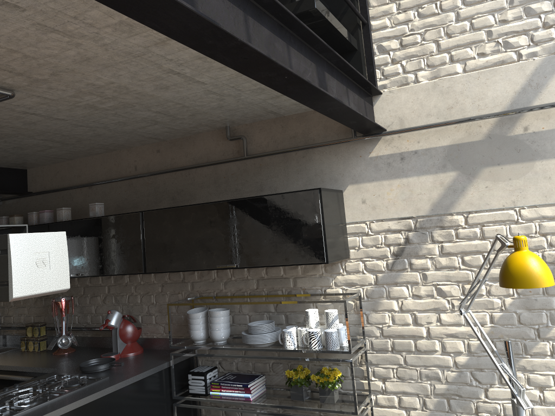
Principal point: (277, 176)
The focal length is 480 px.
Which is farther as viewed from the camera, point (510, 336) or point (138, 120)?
point (138, 120)

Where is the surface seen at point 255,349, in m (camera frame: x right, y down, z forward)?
(-0.13, 1.04, 2.88)

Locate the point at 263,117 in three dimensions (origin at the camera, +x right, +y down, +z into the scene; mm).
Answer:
(-96, -397, 3220)

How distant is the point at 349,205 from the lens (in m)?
2.98

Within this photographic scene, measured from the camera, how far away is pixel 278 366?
122 inches

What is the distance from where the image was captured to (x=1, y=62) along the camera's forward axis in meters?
1.92

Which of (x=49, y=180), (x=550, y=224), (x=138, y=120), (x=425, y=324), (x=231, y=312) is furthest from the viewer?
(x=49, y=180)

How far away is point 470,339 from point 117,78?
229 centimetres

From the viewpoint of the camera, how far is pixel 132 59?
79.1 inches

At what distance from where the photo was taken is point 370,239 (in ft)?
9.54

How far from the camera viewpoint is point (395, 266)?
9.30ft

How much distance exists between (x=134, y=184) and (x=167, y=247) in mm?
874

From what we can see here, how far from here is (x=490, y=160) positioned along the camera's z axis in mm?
2643

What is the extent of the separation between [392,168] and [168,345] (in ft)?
6.78

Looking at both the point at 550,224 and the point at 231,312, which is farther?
the point at 231,312

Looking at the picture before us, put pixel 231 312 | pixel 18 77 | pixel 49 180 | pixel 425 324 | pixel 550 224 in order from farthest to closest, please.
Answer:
pixel 49 180, pixel 231 312, pixel 425 324, pixel 550 224, pixel 18 77

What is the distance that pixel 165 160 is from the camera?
366 cm

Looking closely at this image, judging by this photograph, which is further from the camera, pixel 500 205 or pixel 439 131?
pixel 439 131

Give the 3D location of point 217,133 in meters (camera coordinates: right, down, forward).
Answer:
(-0.43, -0.31, 3.46)

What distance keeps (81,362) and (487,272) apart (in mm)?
2754

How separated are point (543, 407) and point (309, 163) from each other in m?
1.84

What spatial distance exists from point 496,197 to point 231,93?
1.55 m

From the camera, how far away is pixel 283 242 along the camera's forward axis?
2747 mm
